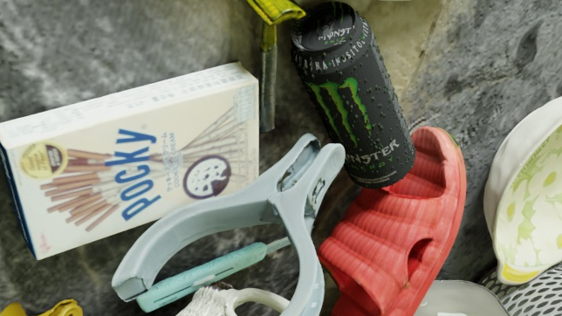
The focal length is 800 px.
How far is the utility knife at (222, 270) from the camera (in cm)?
59.0
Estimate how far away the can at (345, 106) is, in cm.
53.3
